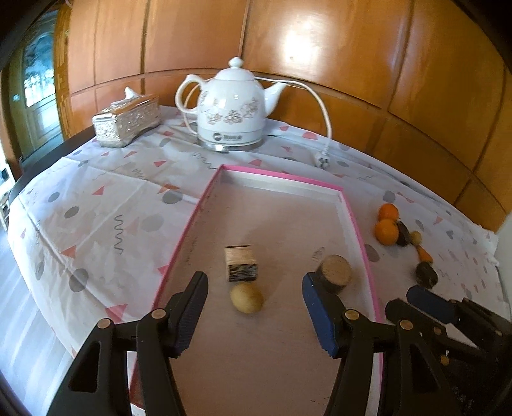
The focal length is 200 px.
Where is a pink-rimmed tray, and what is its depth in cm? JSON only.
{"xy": [282, 177], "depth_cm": 27.9}
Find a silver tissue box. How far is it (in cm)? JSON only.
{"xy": [126, 120], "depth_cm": 34.7}
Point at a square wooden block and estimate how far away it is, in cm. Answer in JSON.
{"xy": [240, 262], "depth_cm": 16.1}
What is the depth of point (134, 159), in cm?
33.0
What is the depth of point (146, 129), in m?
0.427
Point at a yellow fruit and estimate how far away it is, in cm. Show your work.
Position in the image: (247, 298)
Edges: (233, 305), (261, 291)
Apparent size = sqrt((261 - 233)^2 + (305 - 291)^2) = 31 px
Real size ≈ 2.5 cm
Distance from the camera = focal length * real size / apparent size = 200 * 2.5 / 31 = 16.1 cm
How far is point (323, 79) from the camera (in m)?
0.358
